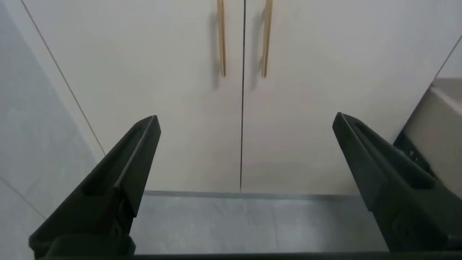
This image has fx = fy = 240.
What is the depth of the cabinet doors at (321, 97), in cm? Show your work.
True size ~ 39.9 cm
Endpoints: (245, 97), (421, 97)
Size in the image = 421 - 245 = 176 px
Depth = focal length * true size / size in the image = 240 * 39.9 / 176 = 54.4 cm
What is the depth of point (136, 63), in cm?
46.2
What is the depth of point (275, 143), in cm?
62.2
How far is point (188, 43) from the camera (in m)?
0.434
